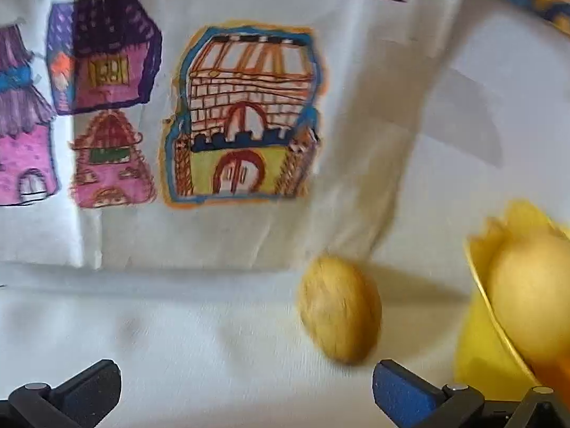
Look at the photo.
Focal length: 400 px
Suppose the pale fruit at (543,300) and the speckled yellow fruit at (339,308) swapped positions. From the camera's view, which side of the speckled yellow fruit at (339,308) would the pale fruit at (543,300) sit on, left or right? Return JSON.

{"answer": "left"}

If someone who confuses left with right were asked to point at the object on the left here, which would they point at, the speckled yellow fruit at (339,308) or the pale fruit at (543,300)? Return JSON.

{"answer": "the pale fruit"}

